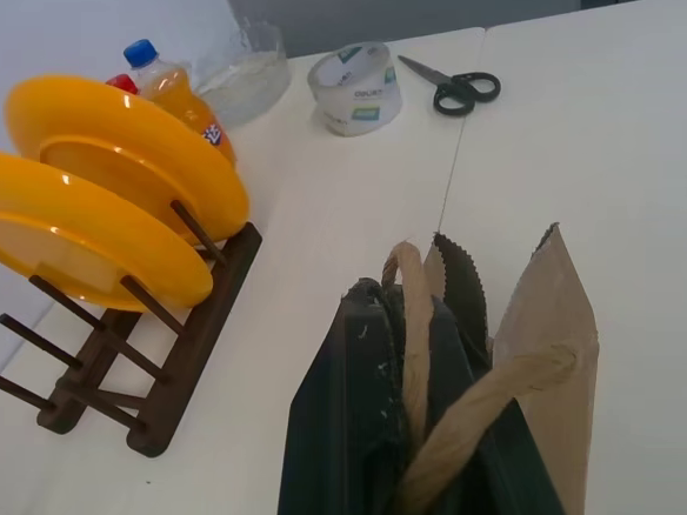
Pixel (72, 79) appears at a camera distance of 29 centimetres.
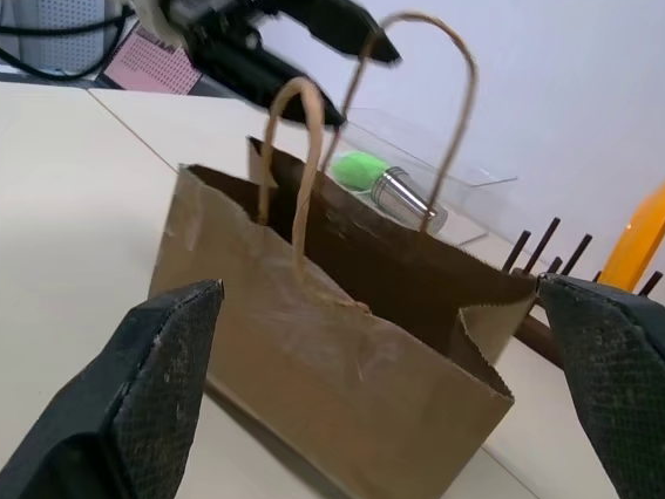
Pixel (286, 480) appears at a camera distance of 24 centimetres.
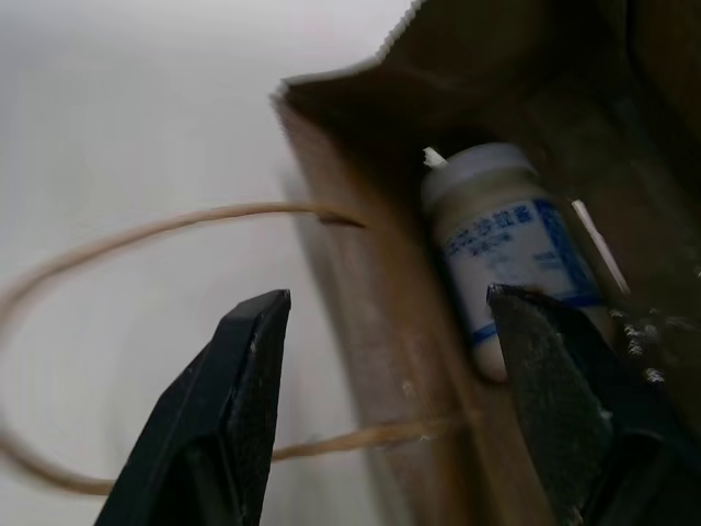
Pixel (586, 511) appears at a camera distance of 6 centimetres.
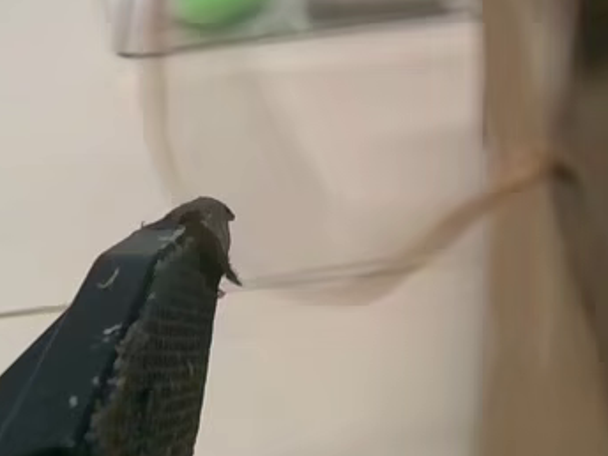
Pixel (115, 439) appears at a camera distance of 7 centimetres.
